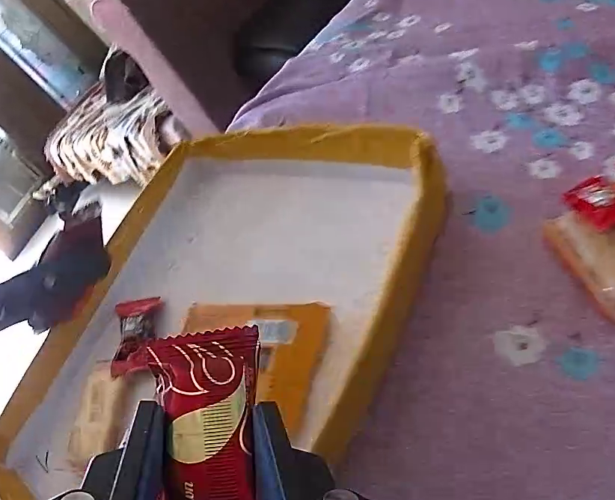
[request] How much extra distance from the camera does the spot at (512,462) have compared with the red wafer bar at pixel (207,373)?
[reply] The extra depth of the spot at (512,462) over the red wafer bar at pixel (207,373) is 5.6 centimeters.
[request] depth of the small red candy at pixel (136,321)
[reply] From where the picture was taken, the small red candy at pixel (136,321) is about 30.3 centimeters away.
[request] If I'm looking through this camera, how far away is the orange packet at pixel (289,336)?
[reply] The orange packet at pixel (289,336) has a depth from the camera of 24.5 centimeters.
